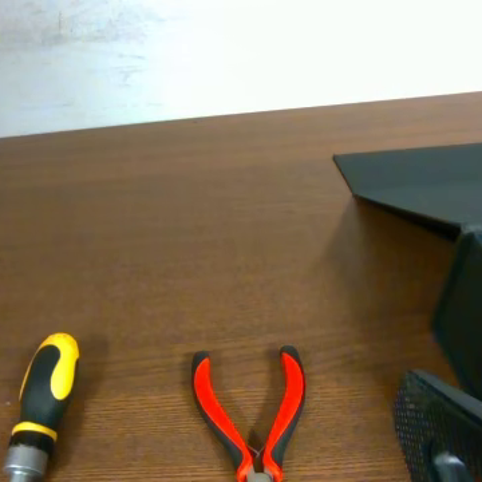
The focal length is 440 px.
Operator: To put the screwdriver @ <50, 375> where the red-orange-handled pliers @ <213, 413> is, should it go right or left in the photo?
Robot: right
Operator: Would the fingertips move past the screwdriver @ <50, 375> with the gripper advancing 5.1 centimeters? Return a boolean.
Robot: false
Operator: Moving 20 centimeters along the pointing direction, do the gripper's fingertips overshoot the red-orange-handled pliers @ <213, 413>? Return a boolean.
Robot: true
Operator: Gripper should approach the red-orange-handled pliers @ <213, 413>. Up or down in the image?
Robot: down
